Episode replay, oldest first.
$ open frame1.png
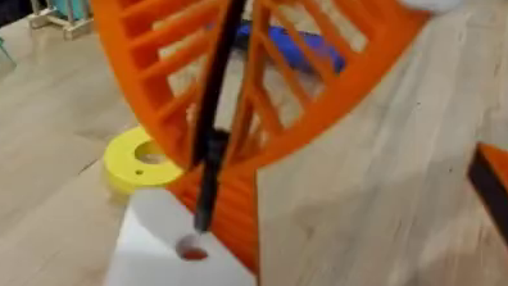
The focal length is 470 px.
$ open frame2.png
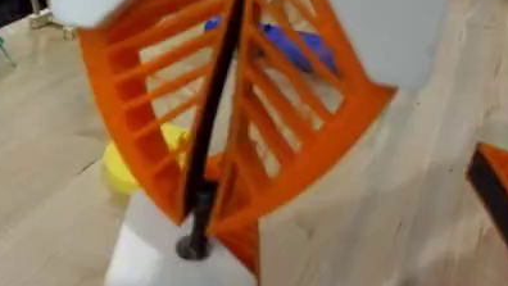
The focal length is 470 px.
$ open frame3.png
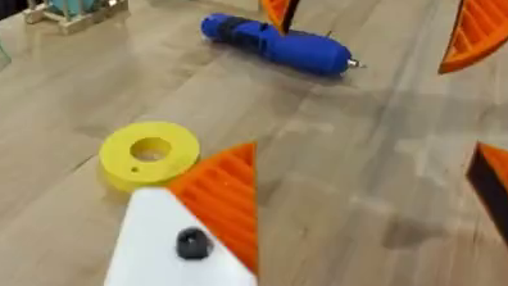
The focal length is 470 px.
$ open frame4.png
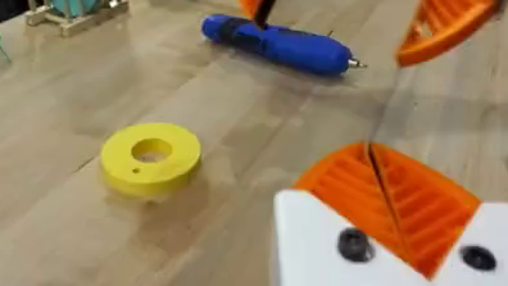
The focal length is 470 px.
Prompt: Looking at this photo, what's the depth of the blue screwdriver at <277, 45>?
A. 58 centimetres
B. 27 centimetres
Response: A

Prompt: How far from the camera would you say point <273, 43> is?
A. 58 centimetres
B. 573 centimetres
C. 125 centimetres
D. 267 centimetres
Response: A

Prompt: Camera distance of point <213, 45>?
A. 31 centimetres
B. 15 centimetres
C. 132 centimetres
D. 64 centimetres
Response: D

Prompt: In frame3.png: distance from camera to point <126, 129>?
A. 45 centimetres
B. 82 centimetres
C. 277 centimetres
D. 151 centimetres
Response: A

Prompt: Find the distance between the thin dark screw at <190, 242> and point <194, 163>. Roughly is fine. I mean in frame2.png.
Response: 3 centimetres

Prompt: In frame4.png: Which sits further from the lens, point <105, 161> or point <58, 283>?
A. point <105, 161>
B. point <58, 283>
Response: A

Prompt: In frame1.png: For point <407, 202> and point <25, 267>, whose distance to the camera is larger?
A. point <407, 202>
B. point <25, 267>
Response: A

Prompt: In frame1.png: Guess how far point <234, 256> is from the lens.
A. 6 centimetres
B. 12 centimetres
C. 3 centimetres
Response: B

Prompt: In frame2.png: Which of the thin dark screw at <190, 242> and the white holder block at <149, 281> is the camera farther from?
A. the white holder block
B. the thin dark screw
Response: B

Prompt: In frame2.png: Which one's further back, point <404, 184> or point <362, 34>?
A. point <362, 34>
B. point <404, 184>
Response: B

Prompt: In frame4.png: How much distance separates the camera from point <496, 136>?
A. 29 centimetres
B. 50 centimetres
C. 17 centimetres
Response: B

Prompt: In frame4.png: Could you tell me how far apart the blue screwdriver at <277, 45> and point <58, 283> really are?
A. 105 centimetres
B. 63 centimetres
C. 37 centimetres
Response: C

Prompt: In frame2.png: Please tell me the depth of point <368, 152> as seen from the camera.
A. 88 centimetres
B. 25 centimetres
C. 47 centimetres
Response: C

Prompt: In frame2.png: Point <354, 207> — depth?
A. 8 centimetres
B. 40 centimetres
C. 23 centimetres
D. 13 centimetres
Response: B

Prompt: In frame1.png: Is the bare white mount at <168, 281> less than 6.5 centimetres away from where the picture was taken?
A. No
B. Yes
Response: A

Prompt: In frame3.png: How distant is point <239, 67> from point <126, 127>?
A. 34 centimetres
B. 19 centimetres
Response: B

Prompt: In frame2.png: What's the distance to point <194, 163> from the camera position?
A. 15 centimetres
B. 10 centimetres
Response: A

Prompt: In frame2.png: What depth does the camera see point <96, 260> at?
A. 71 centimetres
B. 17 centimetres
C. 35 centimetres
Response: C

